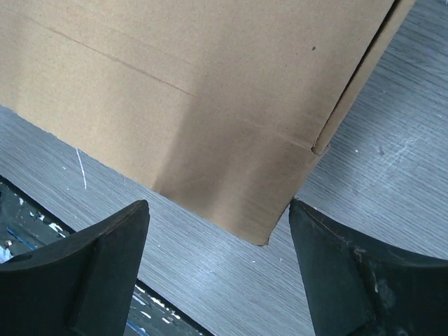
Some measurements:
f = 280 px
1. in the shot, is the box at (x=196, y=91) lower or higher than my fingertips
higher
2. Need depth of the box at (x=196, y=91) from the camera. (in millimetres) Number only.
126
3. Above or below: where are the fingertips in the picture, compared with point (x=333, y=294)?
above
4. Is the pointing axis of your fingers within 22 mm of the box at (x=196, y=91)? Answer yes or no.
no
